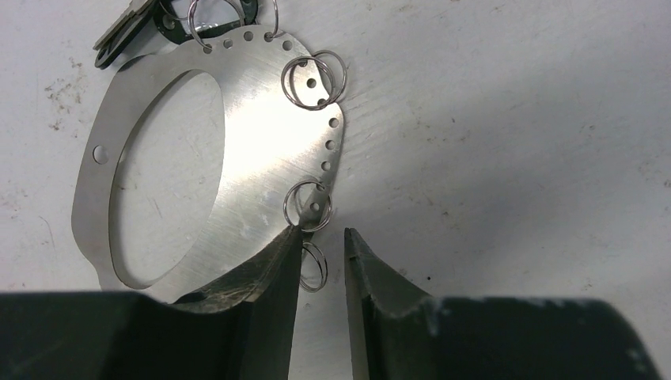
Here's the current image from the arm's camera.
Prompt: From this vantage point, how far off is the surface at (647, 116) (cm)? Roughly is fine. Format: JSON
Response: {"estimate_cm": 13}

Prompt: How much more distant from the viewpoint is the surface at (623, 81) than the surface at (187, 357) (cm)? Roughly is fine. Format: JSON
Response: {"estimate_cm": 9}

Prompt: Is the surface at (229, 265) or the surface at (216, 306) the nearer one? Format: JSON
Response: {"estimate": "surface at (216, 306)"}

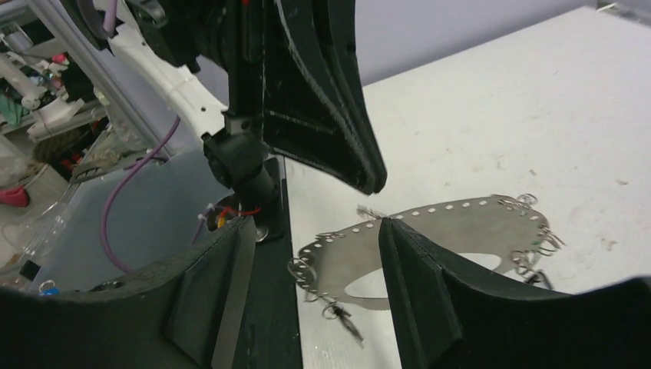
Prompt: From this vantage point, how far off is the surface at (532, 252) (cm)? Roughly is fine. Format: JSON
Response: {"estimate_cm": 37}

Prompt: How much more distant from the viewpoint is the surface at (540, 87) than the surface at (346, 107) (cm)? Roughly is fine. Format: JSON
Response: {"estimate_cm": 39}

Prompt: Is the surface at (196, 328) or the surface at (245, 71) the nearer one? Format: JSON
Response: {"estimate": "surface at (196, 328)"}

